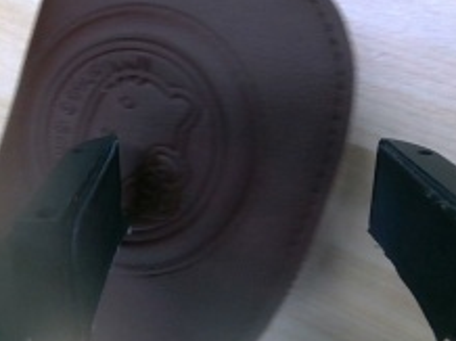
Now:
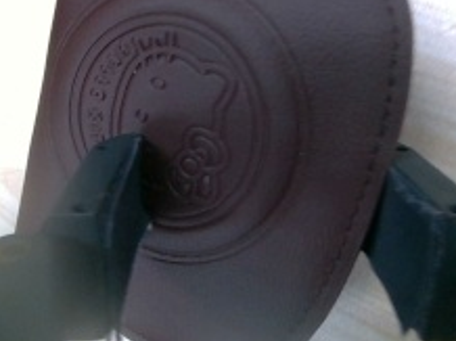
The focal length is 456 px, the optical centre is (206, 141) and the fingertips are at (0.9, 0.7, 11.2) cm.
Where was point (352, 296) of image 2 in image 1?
[298, 300]
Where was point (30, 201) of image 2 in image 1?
out of view
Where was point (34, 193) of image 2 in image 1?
out of view
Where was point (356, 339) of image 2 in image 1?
[303, 340]
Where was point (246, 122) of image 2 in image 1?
[207, 144]
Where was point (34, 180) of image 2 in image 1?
out of view
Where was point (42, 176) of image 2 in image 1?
[5, 186]
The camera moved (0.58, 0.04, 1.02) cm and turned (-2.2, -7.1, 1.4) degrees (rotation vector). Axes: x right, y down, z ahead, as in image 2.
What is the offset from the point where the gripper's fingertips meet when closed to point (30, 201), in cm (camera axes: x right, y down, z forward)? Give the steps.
In image 1: out of view, so can't triangulate
Depth by eye ~ 10.4 cm
Right of the camera = (x - centre x) * depth / focal length = (30 - 206) * 10.4 / 456 = -4.0 cm
Down from the camera = (y - centre y) * depth / focal length = (201 - 141) * 10.4 / 456 = 1.4 cm
From the fingertips = (right, down, depth) - fingertips = (-4.0, 1.4, 10.4) - (0.9, 0.7, 11.2) = (-4.9, 0.7, -0.8) cm
Would the fingertips close on that exact spot? maybe
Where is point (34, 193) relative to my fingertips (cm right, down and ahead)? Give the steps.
In image 1: out of view, so can't triangulate
Depth by eye ~ 10.2 cm
Right of the camera = (x - centre x) * depth / focal length = (34 - 206) * 10.2 / 456 = -3.8 cm
Down from the camera = (y - centre y) * depth / focal length = (193 - 141) * 10.2 / 456 = 1.2 cm
From the fingertips = (right, down, depth) - fingertips = (-3.8, 1.2, 10.2) - (0.9, 0.7, 11.2) = (-4.7, 0.5, -1.0) cm
Would the fingertips close on that exact spot? maybe
